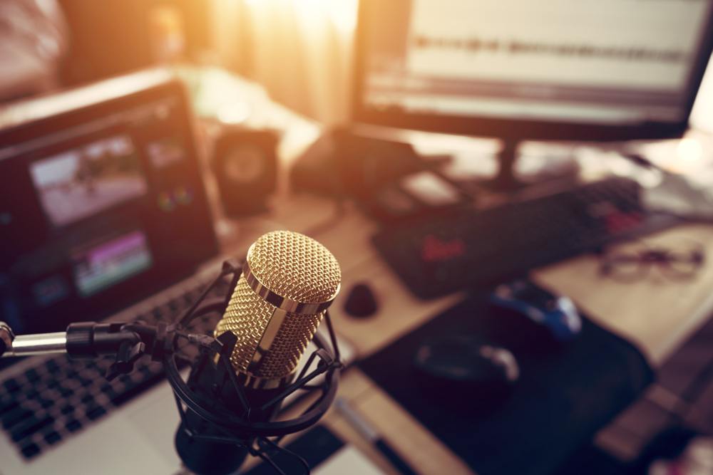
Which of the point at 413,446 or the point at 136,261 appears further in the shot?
the point at 136,261

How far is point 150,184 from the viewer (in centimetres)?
74

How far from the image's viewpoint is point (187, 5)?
6.82 ft

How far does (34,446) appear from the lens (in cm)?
58

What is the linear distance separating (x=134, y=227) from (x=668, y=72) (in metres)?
0.90

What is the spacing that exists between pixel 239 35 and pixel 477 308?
3.59 ft

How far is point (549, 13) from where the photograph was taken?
2.91 feet

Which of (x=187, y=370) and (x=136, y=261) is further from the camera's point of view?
(x=136, y=261)

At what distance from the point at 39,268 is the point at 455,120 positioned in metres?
0.68

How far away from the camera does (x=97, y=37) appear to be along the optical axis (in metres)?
2.08

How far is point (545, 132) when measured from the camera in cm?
97

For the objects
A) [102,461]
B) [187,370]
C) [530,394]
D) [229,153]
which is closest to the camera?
[187,370]

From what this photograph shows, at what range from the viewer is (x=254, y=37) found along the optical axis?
58.1 inches

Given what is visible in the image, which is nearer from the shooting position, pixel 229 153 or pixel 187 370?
pixel 187 370

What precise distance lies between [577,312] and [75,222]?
68cm

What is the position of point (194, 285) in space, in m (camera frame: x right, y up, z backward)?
(-0.23, -0.07, -0.78)

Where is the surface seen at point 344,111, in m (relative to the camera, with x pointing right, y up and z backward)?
(-0.03, 0.32, -1.39)

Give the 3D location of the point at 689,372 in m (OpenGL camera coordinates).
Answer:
(0.95, -0.38, -1.56)

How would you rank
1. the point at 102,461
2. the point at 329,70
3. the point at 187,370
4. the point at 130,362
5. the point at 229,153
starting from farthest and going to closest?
the point at 329,70 → the point at 229,153 → the point at 102,461 → the point at 187,370 → the point at 130,362

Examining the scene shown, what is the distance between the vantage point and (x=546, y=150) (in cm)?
124

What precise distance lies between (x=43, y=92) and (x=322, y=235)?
1.42m

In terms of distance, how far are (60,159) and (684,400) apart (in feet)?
5.24

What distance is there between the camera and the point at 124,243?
750 millimetres
